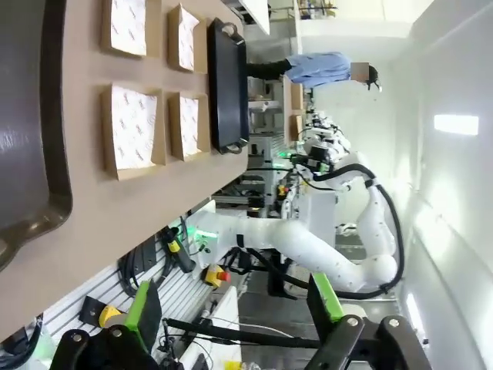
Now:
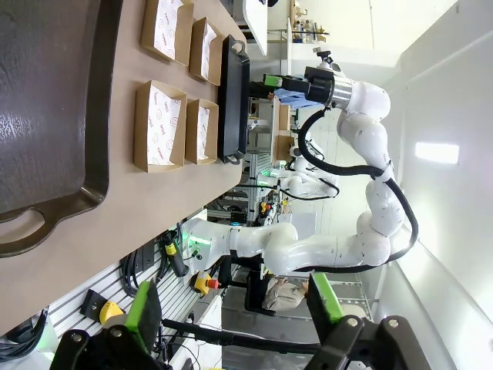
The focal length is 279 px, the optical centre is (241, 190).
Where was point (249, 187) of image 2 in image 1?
[265, 170]
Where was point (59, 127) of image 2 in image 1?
[12, 151]
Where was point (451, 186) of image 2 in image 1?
[471, 160]
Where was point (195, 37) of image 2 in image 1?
[172, 26]
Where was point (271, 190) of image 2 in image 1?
[288, 173]
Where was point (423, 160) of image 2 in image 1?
[442, 133]
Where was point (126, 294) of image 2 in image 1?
[128, 296]
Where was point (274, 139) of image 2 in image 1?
[287, 120]
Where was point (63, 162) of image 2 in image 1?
[22, 184]
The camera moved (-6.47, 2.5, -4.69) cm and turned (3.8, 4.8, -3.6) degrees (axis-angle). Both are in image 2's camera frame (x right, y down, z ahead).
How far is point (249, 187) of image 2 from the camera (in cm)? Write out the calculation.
Same point in image 1: (265, 170)
Lens distortion: small
With the camera's turn undone = (265, 170) rotated by (-3.8, -4.8, 3.6) degrees = (242, 189)
Shift in x = 242 - 249 = -7 px, too small to triangulate
Depth by eye ≈ 264.1 cm
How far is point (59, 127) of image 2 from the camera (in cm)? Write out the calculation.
Same point in image 1: (12, 151)
Lens distortion: too large to triangulate
Depth by eye ≈ 25.9 cm
